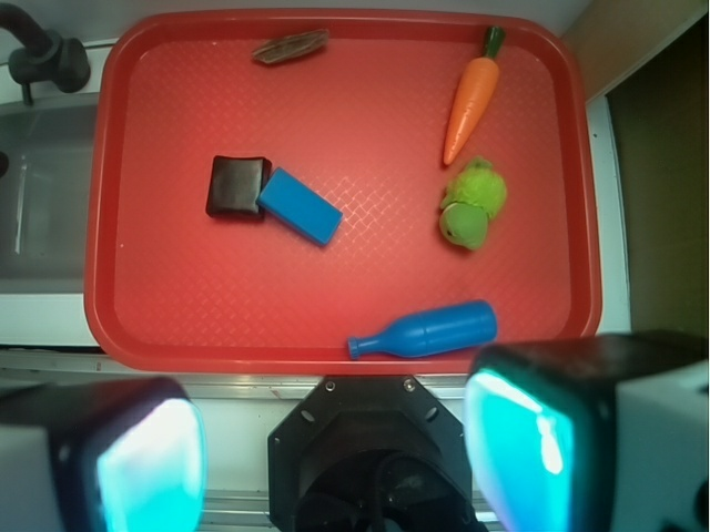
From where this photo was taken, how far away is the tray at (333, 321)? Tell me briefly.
It's roughly 30.4 cm from the lens.

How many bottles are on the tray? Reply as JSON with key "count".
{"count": 1}

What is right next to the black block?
A blue block

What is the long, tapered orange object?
It is a toy carrot with a green top.

